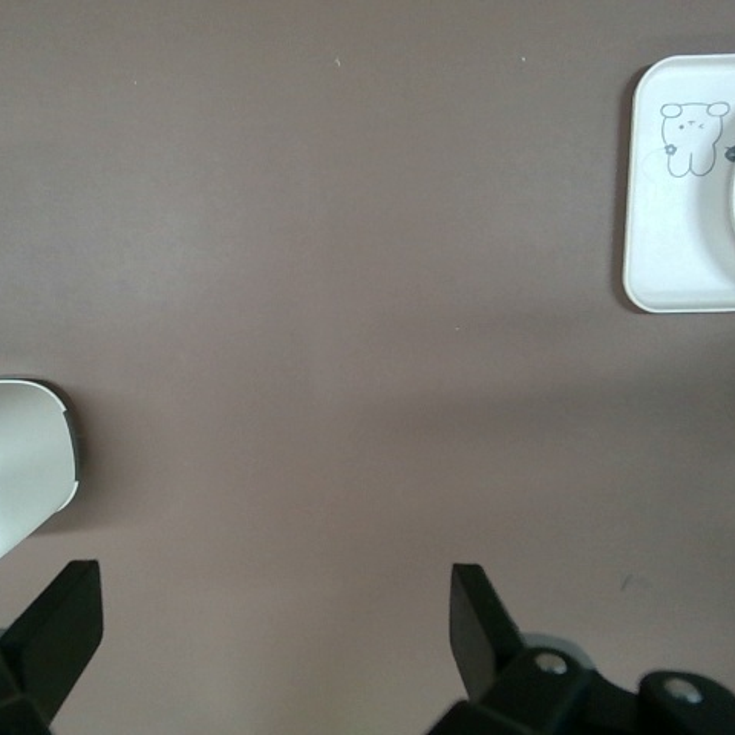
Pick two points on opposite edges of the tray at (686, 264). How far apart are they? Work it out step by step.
Actual span ≈ 22.4 cm
Edges: (710, 55), (710, 311)
Apparent span = 311 - 55 = 256 px
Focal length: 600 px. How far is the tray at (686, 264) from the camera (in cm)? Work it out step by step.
Depth = focal length · actual span / apparent span = 600 · 22.4 / 256 = 52.5 cm
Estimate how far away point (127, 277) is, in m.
0.56
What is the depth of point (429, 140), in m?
0.53
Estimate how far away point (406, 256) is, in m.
0.55
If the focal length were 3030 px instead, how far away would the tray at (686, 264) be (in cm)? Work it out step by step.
Depth = focal length · actual span / apparent span = 3030 · 22.4 / 256 = 265.1 cm
